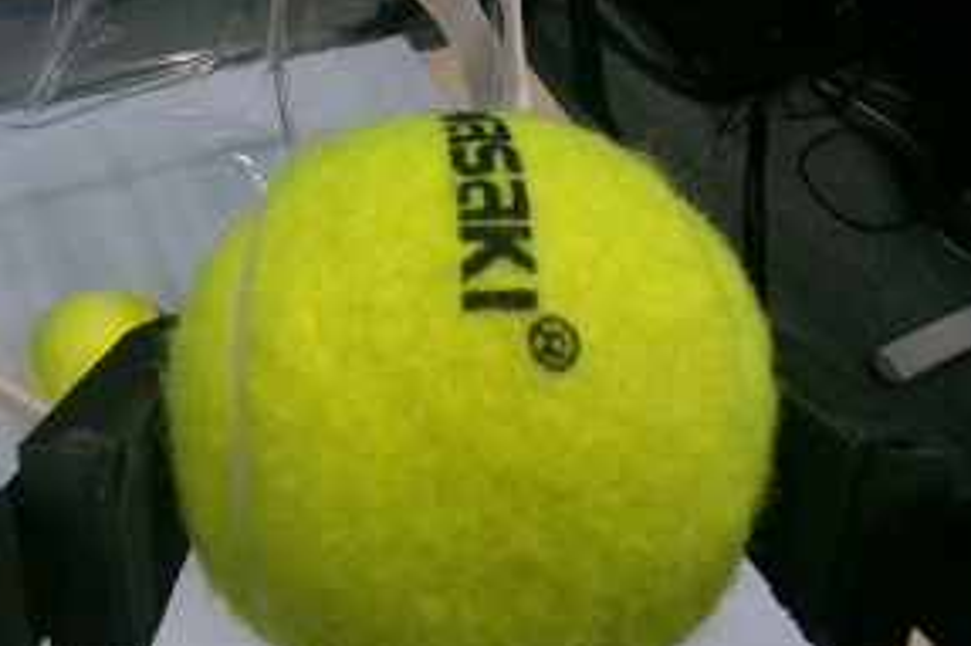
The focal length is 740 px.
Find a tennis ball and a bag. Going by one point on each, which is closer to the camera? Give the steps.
Tennis ball: at (471, 394), depth ≈ 6.1 cm
Bag: at (49, 123), depth ≈ 41.6 cm
Depths: 6.1 < 41.6
Closer: tennis ball
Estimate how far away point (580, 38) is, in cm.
138.7
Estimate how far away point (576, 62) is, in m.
1.431
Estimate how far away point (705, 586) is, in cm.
6.5
